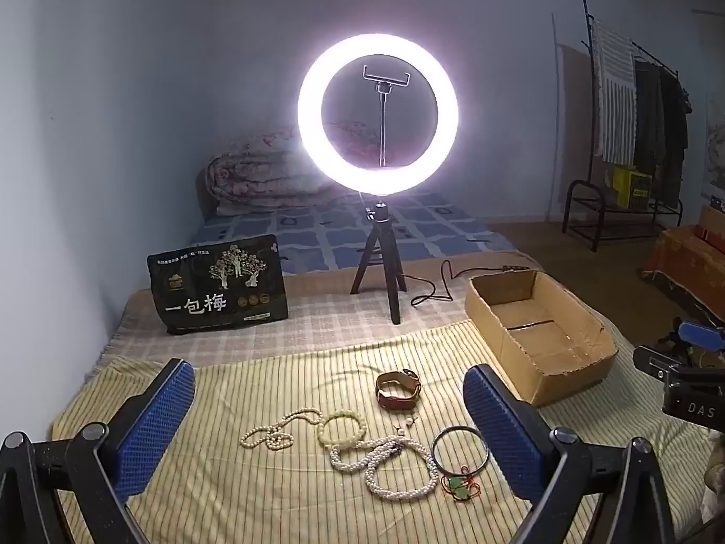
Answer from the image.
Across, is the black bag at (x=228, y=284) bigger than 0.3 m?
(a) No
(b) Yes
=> (a) No
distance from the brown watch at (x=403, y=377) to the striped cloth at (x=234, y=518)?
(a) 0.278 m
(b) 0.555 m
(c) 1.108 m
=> (a) 0.278 m
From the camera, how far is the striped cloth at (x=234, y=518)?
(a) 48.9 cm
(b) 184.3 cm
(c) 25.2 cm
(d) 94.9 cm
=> (c) 25.2 cm
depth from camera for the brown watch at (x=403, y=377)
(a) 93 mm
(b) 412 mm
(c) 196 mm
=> (b) 412 mm
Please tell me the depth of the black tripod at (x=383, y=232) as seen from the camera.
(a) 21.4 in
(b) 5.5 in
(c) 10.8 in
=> (a) 21.4 in
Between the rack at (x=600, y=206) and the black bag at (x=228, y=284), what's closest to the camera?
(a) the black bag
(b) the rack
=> (a) the black bag
